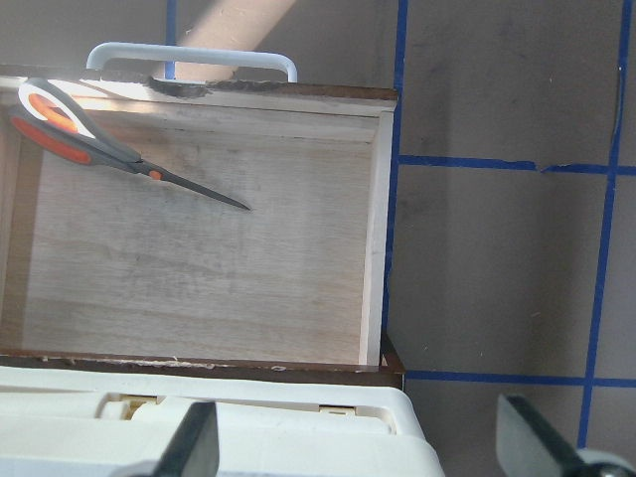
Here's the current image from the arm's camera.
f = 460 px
how far is the white bar handle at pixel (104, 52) off the gripper line vertically in the hand cam
1: down 183 mm
2: up 183 mm
2
how far is the scissors off the gripper line vertically in the hand cam
1: down 129 mm
2: up 129 mm
2
Is the scissors right of the gripper or left of it?
1: right
2: left
2
Which way is the white bar handle, left or right of the gripper jaws?
1: right
2: left
2
What's the along-axis gap between the gripper tips and the white bar handle?
1: 380 mm
2: 217 mm
2
Advance the TCP 360 mm along its approach direction: would it remain short of the scissors?
1: Yes
2: No
2
